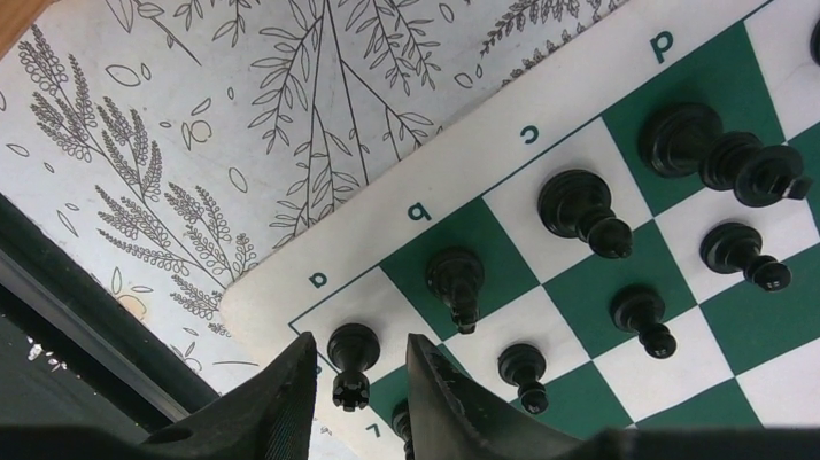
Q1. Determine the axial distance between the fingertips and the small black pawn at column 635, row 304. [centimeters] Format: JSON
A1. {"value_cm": 1.0}

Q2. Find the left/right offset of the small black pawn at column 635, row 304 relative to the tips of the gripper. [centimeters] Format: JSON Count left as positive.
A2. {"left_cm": -8.4}

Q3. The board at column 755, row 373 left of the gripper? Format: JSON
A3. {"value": false}

